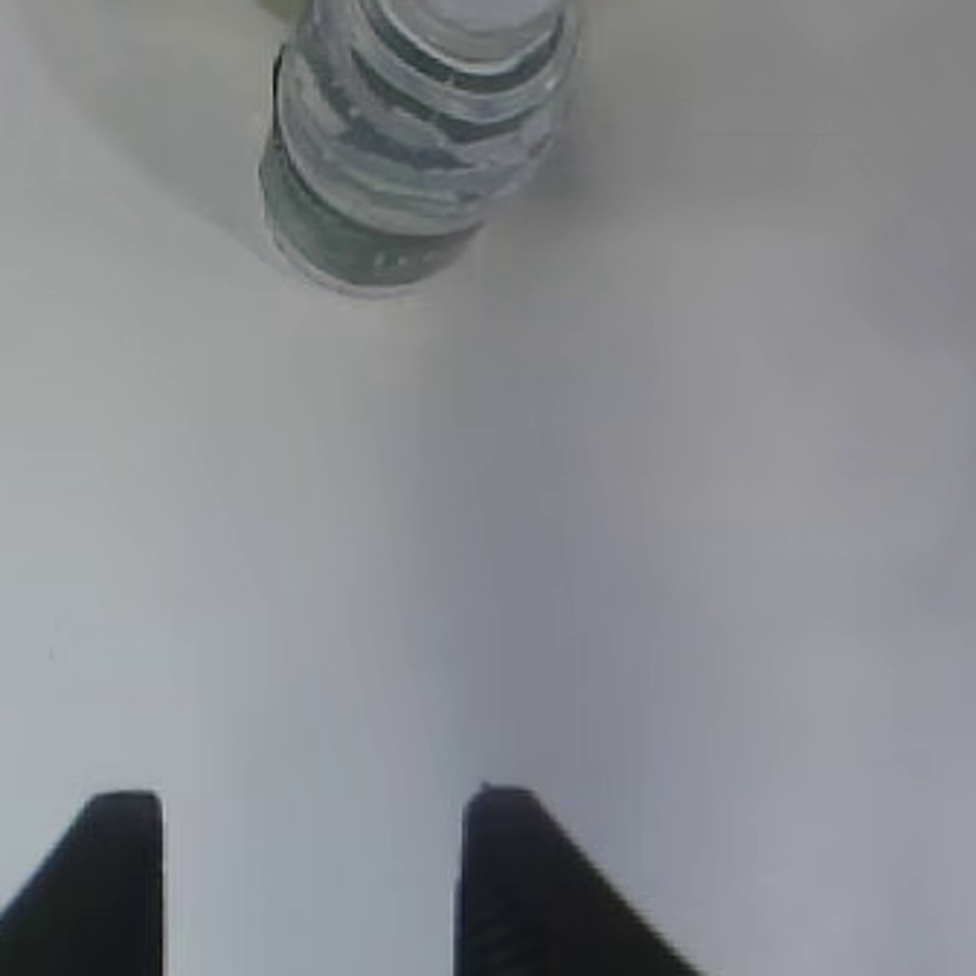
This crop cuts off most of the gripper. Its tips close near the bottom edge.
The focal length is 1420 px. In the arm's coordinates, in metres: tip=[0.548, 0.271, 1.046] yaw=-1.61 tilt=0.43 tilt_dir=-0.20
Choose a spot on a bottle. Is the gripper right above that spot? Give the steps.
Bottle: pixel (428, 59)
Spot straight below the gripper: (225, 701)
Error right in the picture ≈ 0.031 m
Error up in the picture ≈ 0.124 m
Picture right, in the arm's axes = (cos(yaw), sin(yaw)) = (cos(-1.61), sin(-1.61)) = (-0.039, -0.999)
Picture up, in the arm's axes = (-sin(yaw), cos(yaw)) = (0.999, -0.039)
Move = error right × picture right + error up × picture up = 0.031 × (-0.039, -0.999) + 0.124 × (0.999, -0.039) = (0.123, -0.036) m
New position = tip + move = (0.548, 0.271) + (0.123, -0.036) = (0.671, 0.235) m
Distance to move = √(0.123² + (-0.036)²) = 0.128 m
Lined up (within 0.02 m)? 0.128 ≥ 0.02, so no
